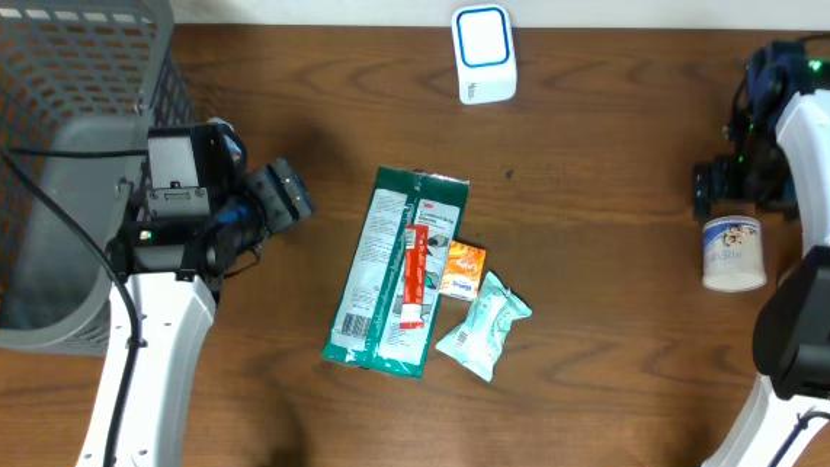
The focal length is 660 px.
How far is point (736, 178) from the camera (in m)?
0.768
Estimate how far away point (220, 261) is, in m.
0.536
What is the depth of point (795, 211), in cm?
76.6
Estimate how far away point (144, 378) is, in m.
0.447
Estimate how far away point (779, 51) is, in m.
0.691
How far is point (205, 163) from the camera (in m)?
0.572
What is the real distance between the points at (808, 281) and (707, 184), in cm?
33.0
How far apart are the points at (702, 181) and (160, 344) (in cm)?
63.2
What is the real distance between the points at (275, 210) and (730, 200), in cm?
50.9
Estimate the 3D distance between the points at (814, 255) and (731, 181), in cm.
30.5
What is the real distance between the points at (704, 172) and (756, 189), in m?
0.077
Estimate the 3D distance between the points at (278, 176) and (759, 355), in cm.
49.3
